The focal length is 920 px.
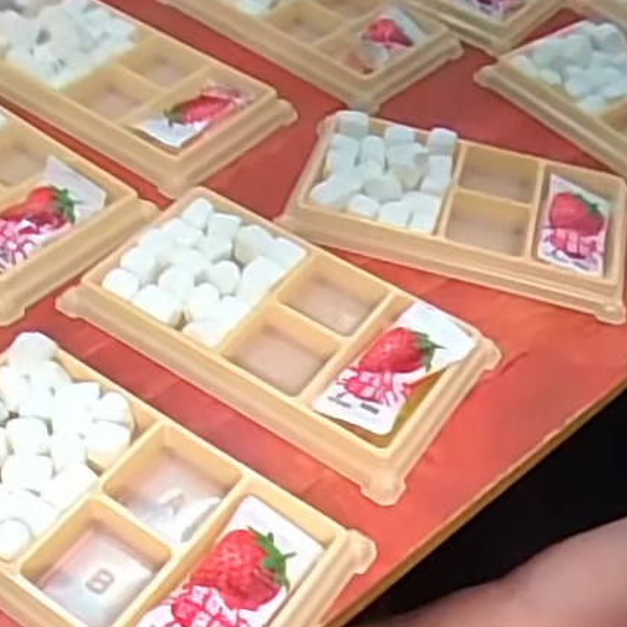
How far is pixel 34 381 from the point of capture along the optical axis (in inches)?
11.59

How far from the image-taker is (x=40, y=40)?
1.385ft

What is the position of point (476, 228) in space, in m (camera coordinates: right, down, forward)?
(0.067, -0.034, 0.381)

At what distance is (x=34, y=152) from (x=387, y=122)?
0.149 m

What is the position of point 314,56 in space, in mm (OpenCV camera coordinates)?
(0, -119, 436)

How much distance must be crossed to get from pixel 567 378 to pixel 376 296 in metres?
0.075

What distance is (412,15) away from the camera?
47.8cm

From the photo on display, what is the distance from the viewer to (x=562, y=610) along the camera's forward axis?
0.316 meters

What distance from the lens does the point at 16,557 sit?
0.824 feet

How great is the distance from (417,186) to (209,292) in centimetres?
10.1

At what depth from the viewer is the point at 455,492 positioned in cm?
29.2

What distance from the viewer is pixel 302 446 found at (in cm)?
29.8

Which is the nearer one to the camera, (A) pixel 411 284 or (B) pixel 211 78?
(A) pixel 411 284

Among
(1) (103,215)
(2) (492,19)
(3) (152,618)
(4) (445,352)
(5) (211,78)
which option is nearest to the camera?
(3) (152,618)

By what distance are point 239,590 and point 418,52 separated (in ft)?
0.944

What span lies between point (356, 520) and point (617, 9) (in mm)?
347

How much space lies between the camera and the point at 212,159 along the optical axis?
1.269ft

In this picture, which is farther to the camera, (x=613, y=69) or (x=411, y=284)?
(x=613, y=69)

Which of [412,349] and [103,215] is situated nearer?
[412,349]

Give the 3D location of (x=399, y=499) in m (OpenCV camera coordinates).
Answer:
(0.027, 0.059, 0.289)

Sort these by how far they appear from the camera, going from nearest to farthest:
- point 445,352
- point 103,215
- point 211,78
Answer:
1. point 445,352
2. point 103,215
3. point 211,78

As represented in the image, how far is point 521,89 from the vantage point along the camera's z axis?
17.48 inches

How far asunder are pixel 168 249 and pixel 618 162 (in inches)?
8.21
